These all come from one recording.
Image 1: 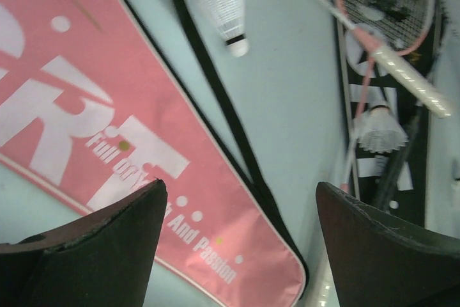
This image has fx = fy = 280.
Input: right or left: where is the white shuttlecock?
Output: Right.
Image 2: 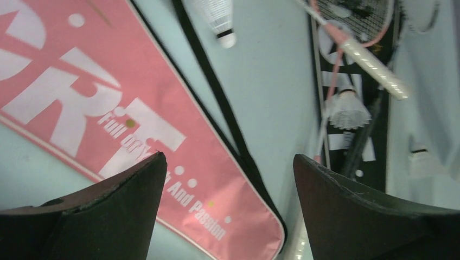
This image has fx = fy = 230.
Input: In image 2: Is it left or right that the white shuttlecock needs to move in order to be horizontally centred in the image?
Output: Left.
